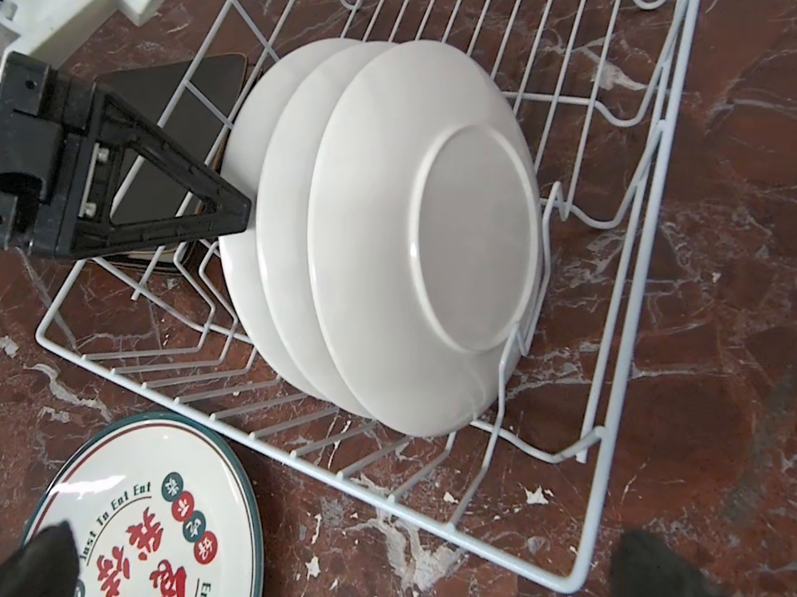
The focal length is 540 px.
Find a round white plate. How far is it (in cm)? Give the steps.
Location: (422, 210)
Edge pixels: (423, 41), (423, 434)
Size in pixels = 434 − 41 = 393 px
True size ≈ 18.6 cm
Depth = focal length × true size / size in pixels = 540 × 18.6 / 393 = 25.6 cm
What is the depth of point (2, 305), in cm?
55.4
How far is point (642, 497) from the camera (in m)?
0.296
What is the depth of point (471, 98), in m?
0.280
